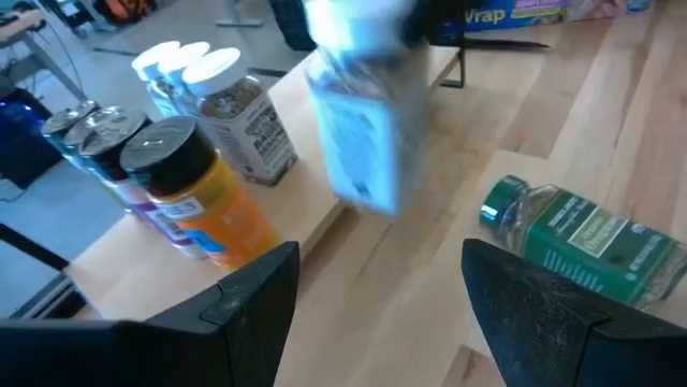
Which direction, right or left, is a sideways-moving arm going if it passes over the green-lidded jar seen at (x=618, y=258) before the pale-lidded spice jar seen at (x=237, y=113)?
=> left
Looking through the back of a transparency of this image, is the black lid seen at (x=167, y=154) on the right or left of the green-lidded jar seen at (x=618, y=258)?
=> right
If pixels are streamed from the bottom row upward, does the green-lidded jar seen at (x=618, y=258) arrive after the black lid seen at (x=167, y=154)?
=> no
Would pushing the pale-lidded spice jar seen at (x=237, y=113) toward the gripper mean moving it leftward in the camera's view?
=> no
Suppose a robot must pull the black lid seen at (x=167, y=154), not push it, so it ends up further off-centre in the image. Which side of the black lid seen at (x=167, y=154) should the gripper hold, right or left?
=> left
